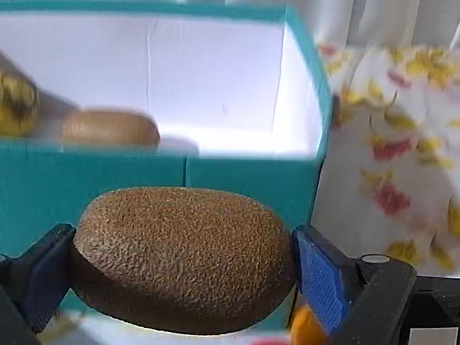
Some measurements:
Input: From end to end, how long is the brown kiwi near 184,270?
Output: 55 mm
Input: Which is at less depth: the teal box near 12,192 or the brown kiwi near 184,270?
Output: the brown kiwi
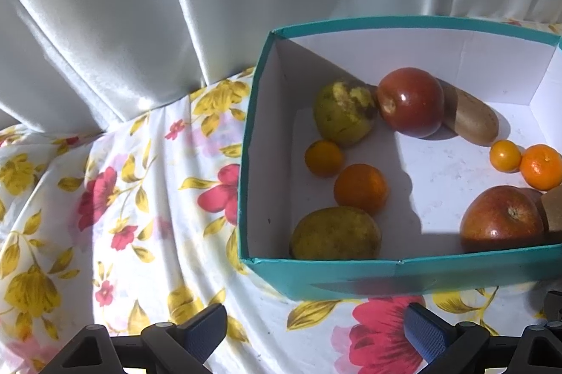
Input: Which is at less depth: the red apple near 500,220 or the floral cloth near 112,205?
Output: the red apple
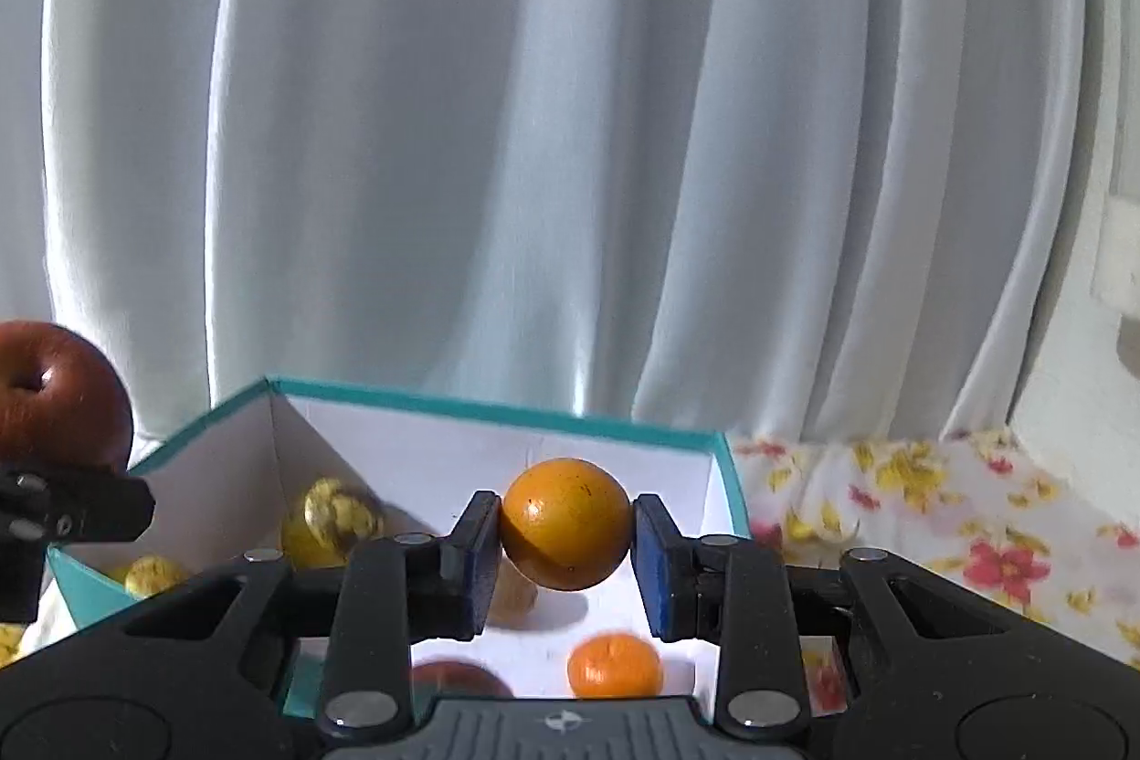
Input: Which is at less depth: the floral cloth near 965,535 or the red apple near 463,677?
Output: the red apple
